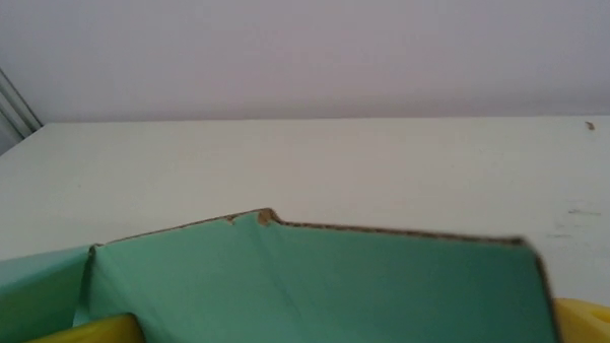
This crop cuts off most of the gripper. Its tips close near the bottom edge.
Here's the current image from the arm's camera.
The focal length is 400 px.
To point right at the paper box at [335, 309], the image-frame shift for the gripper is up.
